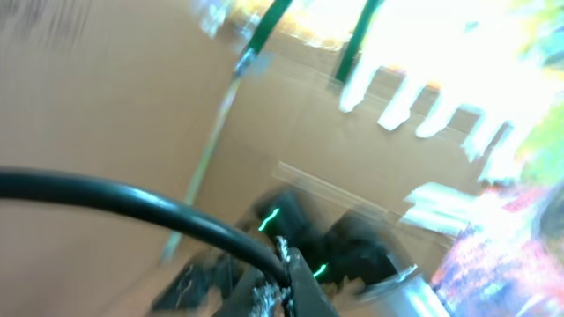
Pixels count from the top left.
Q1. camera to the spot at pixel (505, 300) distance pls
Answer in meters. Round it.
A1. Close to 0.89 metres.

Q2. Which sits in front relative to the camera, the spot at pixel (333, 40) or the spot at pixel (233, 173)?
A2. It looks like the spot at pixel (333, 40) is nearer.

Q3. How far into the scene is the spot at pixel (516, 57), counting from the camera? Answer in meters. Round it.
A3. About 0.75 metres from the camera.

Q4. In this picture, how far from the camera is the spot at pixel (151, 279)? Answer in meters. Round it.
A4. It's 0.85 metres away.

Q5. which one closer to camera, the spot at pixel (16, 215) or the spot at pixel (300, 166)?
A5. The spot at pixel (16, 215), I think.

